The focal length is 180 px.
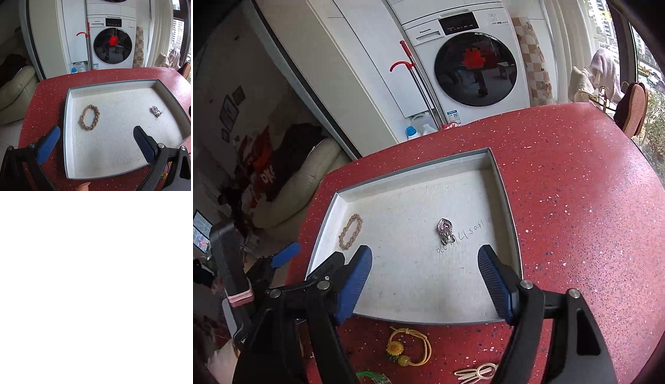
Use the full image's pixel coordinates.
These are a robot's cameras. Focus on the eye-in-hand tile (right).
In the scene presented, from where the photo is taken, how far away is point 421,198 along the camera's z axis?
0.272 m

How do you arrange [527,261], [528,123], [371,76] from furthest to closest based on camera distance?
[371,76], [528,123], [527,261]

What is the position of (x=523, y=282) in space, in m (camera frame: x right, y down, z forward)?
(0.047, 0.038, 0.070)

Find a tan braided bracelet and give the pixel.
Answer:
(351,230)

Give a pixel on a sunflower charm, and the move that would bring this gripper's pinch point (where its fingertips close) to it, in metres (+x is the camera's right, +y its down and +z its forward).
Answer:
(395, 348), offset (-0.033, 0.123, 0.019)

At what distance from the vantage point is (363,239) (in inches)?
10.62

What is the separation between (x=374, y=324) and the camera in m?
0.182

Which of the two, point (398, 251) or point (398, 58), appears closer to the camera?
point (398, 251)

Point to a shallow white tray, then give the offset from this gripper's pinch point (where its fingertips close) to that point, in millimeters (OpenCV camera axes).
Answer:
[512, 236], offset (86, -2, 33)

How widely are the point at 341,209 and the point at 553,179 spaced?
367mm

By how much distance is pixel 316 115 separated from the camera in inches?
33.14

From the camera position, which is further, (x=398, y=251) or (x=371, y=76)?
(x=371, y=76)

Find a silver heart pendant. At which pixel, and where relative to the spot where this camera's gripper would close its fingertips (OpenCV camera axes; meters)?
(445,230), offset (0.025, -0.003, 0.086)

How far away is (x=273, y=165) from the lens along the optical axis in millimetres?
936

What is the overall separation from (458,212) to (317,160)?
916 millimetres

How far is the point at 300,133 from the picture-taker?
3.318 ft

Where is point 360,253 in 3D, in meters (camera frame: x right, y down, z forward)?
(-0.038, 0.031, 0.102)

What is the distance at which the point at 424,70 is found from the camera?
84.8 cm

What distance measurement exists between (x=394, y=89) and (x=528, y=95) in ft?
2.873

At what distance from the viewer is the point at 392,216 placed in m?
0.273

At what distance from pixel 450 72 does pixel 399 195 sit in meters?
0.943

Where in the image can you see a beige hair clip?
[476,372]
